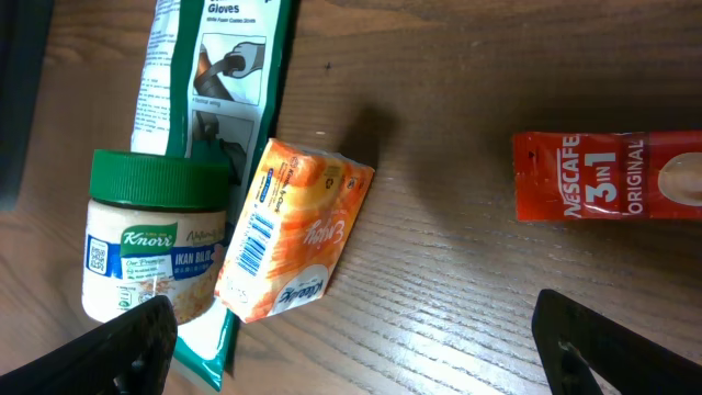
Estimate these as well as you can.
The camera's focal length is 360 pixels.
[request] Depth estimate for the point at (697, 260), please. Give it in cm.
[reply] 11.4 centimeters.
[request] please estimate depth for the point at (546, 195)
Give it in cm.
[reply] 13.0 centimeters.
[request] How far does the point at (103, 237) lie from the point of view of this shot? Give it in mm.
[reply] 164 millimeters.
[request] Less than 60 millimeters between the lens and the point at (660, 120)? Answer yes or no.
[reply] No.
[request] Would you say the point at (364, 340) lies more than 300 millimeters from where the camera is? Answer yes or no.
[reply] No.
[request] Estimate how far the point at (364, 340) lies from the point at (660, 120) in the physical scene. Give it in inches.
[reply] 5.9 inches.
